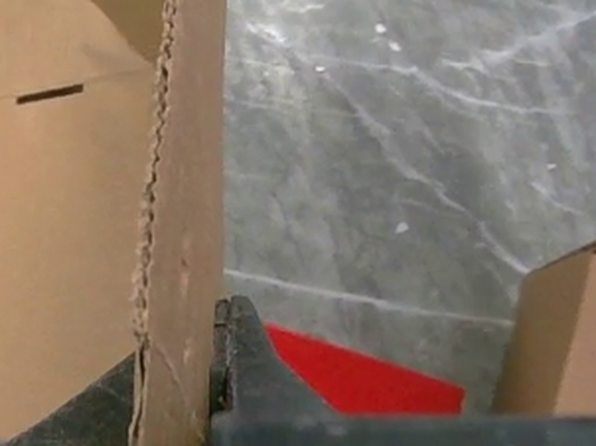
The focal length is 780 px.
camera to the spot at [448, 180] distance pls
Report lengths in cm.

Roughly 34.2 cm.

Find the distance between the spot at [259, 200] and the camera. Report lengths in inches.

Roughly 12.9 in.

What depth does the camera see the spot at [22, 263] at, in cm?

Roughly 27.8 cm.

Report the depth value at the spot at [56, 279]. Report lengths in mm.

Roughly 276 mm.

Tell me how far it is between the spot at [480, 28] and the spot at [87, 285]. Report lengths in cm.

Roughly 21.5 cm.

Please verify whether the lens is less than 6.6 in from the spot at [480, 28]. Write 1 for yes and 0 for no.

0

